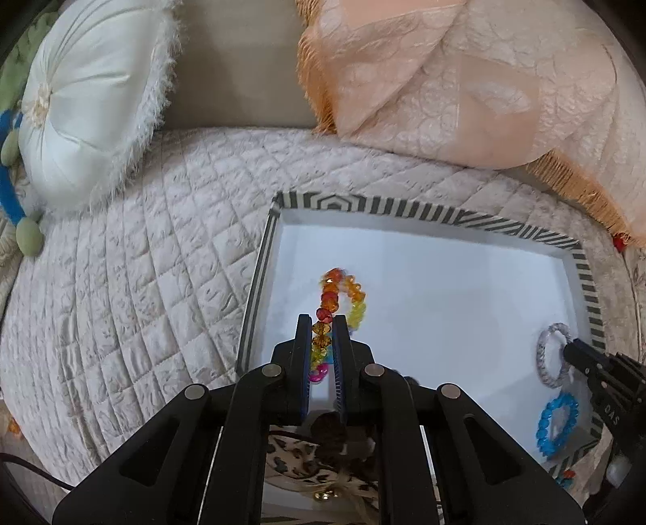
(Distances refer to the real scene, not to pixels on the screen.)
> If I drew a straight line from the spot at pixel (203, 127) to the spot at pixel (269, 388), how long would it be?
Somewhere around 39.7 centimetres.
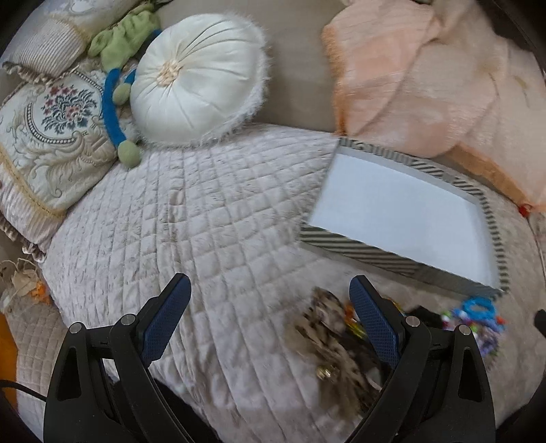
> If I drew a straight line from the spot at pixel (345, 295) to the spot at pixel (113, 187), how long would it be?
Somewhere around 49.6 centimetres.
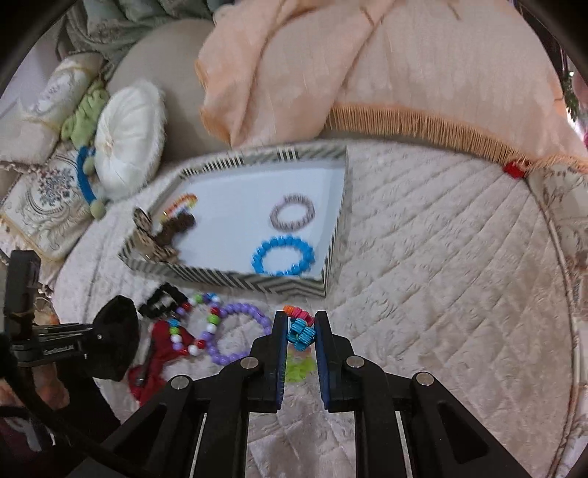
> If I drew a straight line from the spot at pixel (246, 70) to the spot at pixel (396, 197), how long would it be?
Somewhere around 38.2 centimetres.
